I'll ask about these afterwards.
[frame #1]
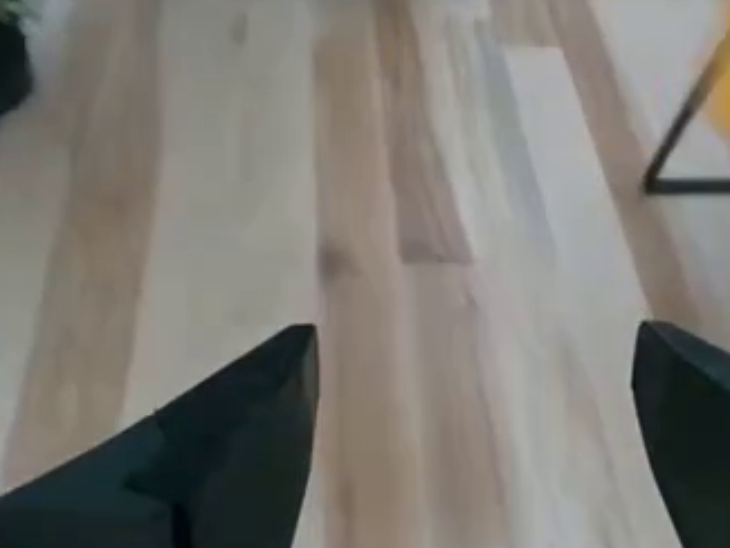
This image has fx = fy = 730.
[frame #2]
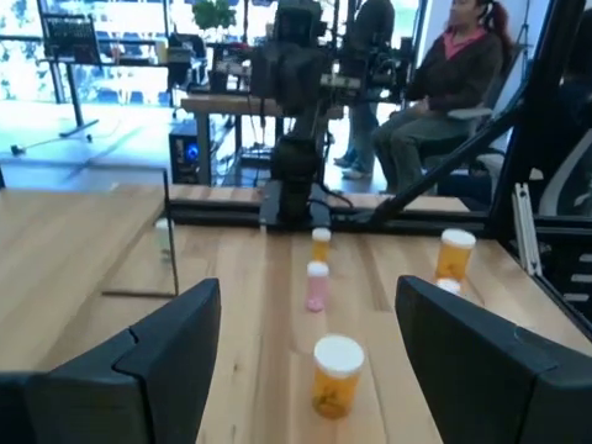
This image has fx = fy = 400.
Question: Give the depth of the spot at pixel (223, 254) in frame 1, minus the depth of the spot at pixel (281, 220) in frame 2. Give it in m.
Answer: -0.331 m

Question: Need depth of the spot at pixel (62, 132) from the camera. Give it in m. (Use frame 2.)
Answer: 3.738 m

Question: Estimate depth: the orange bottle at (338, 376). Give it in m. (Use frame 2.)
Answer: 0.352 m

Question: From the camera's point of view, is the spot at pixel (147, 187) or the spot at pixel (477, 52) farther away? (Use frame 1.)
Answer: the spot at pixel (477, 52)

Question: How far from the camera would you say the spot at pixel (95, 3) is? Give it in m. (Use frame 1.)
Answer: 0.490 m

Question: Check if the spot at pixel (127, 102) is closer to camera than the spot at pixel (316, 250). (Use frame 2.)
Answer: no

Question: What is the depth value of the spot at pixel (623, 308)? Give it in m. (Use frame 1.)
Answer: 0.380 m

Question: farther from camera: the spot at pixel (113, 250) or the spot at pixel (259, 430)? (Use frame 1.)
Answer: the spot at pixel (113, 250)

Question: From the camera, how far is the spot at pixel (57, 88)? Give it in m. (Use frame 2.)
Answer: 3.879 m

